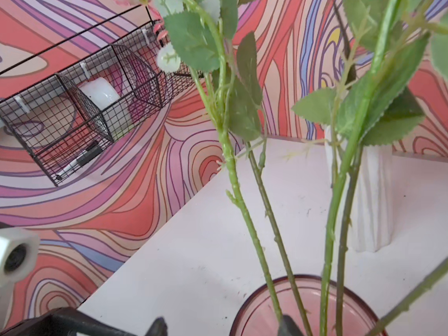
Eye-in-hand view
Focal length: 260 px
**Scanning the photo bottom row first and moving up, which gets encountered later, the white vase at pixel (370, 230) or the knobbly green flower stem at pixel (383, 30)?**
The knobbly green flower stem.

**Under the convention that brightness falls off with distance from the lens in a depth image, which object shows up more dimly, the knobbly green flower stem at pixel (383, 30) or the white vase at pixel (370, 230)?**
The white vase.

